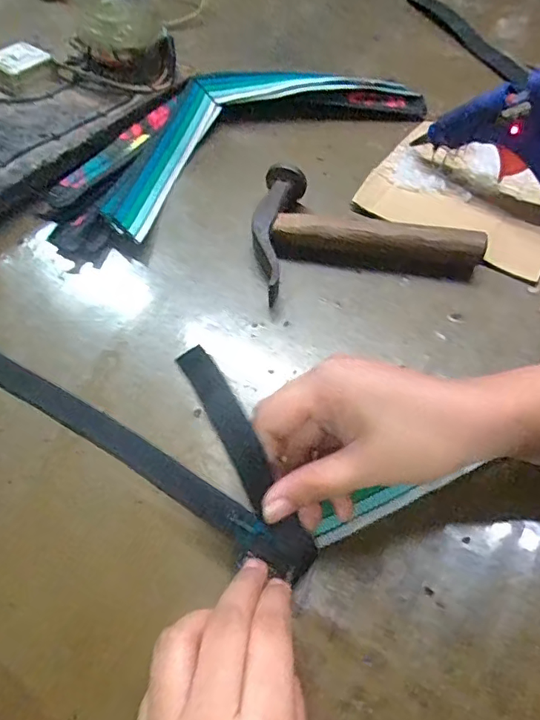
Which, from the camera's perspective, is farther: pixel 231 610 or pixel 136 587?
pixel 136 587

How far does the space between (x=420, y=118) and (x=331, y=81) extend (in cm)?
9.5

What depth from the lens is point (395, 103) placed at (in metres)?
0.494

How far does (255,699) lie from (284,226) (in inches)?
11.70

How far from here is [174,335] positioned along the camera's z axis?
344mm

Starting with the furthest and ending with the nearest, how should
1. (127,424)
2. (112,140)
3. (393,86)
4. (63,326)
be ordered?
(393,86), (112,140), (63,326), (127,424)

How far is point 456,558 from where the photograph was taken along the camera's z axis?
0.262m

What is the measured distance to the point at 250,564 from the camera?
0.799ft

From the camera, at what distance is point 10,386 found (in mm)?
320

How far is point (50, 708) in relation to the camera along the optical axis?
227 millimetres

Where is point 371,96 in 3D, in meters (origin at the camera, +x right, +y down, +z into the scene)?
(0.099, -0.257, 0.491)

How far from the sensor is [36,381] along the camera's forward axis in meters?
0.322

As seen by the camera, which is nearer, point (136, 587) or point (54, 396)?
point (136, 587)

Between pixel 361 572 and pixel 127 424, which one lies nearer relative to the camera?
pixel 361 572

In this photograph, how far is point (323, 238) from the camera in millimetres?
371

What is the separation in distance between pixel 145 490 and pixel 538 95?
37.7 cm

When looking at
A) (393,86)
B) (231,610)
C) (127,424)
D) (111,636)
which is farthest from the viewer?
(393,86)

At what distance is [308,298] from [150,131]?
227 millimetres

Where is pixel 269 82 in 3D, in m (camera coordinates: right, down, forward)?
(0.000, -0.264, 0.480)

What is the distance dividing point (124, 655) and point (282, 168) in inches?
13.43

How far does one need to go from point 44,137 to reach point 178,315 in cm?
21.3

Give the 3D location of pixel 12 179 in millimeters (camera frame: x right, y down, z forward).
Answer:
(-202, -142, 396)

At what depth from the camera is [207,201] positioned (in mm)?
426
